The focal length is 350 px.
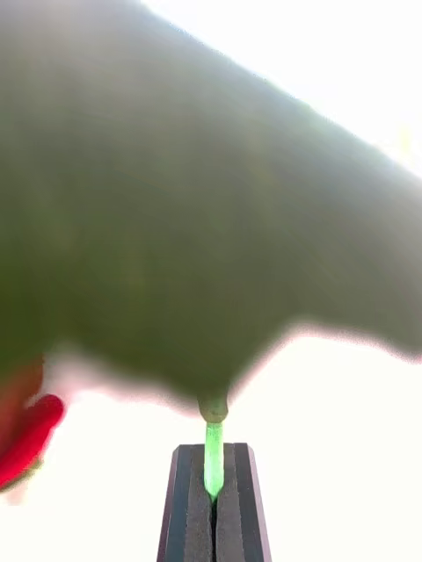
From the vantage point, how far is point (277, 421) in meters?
0.127

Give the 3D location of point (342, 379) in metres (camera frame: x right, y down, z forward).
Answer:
(0.049, 0.035, 0.124)

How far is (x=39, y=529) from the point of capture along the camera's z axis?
0.144 meters

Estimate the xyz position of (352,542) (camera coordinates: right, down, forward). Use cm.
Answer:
(5.0, 8.8, 11.6)

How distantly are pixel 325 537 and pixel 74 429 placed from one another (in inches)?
4.08

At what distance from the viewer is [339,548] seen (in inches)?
4.59

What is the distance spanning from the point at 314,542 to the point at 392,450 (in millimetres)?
42

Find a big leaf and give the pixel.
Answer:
(202, 219)

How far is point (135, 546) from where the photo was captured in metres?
0.131

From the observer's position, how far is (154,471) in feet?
0.430

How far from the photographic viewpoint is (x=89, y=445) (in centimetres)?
14.4

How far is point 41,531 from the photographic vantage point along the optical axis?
5.65 inches

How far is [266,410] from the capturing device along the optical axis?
128 millimetres
